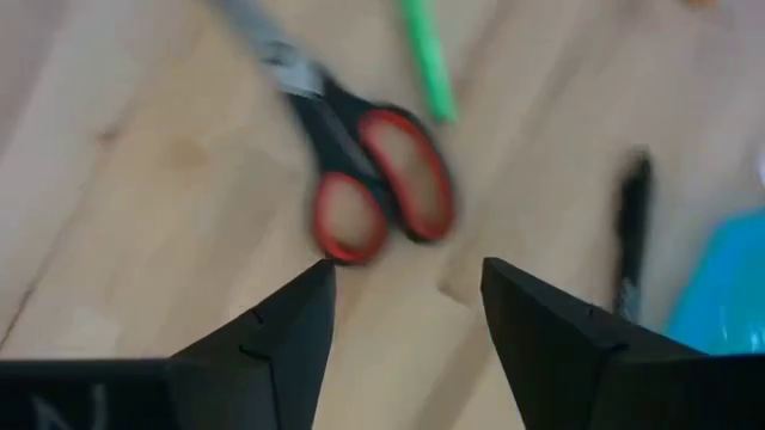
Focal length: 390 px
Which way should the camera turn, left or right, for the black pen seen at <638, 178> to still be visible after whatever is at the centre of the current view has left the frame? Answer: right
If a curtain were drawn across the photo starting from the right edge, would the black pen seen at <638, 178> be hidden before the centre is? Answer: yes
